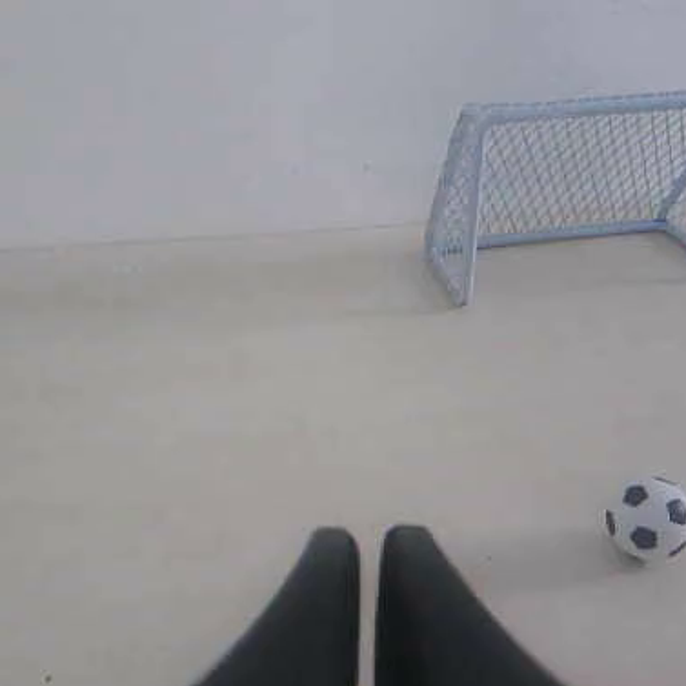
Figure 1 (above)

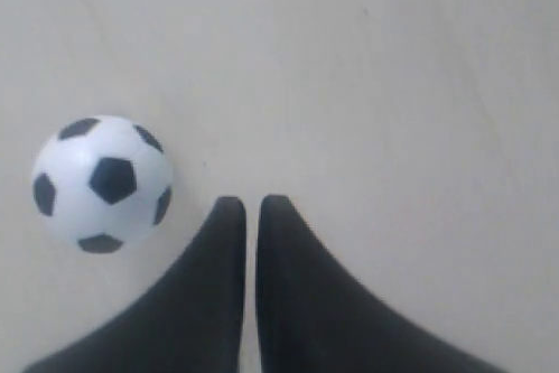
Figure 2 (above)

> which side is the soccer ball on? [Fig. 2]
Left.
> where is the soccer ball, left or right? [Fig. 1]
Right.
